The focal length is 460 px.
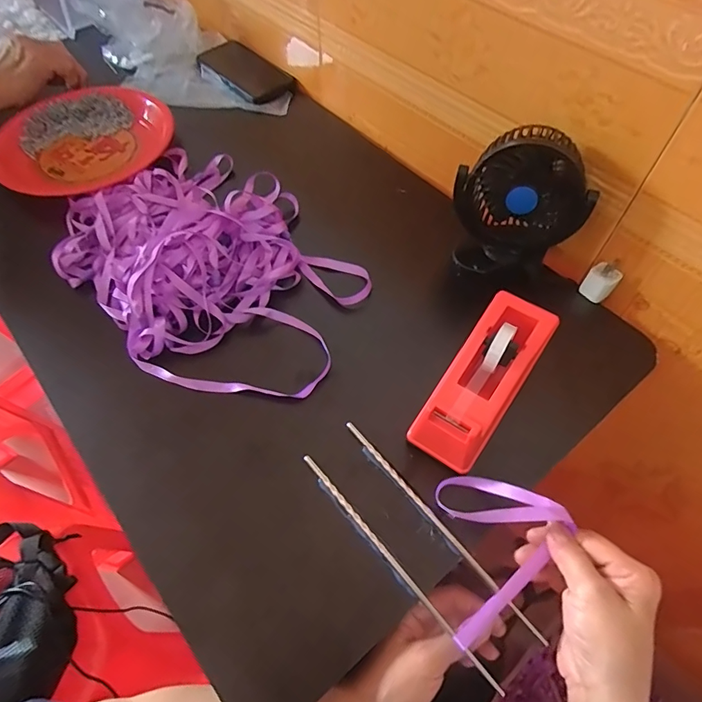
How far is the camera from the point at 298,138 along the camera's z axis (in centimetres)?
67.5

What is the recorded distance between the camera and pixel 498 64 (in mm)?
477

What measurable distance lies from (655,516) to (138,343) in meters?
0.72

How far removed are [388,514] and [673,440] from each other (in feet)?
1.33

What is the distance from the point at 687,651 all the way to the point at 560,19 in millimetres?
931

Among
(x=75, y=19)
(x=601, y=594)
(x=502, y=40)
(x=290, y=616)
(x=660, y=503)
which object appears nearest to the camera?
(x=601, y=594)

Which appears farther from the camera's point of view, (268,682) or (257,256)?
(257,256)

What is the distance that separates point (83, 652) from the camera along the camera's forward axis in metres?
0.57

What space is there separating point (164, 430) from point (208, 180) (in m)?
0.34

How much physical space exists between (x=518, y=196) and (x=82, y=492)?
1.04 m

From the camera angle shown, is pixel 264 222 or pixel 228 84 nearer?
pixel 264 222

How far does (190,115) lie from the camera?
2.266 feet

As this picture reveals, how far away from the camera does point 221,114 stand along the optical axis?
27.40 inches

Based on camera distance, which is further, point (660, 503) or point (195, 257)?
point (660, 503)

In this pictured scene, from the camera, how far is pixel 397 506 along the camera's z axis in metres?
0.38

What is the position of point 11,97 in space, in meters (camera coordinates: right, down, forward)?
(-0.517, -0.382, 0.724)

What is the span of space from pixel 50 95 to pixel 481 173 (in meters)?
0.65

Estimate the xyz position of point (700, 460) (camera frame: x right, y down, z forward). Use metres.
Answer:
(0.415, 0.132, 0.541)

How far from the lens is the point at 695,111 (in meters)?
0.37

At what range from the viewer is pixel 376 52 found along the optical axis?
0.60 meters

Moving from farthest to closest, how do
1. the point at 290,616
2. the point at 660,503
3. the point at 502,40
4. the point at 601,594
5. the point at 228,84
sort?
the point at 228,84
the point at 660,503
the point at 502,40
the point at 290,616
the point at 601,594

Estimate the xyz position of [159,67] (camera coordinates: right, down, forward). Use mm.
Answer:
(-316, -463, 789)

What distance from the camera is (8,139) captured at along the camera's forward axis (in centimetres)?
65.3
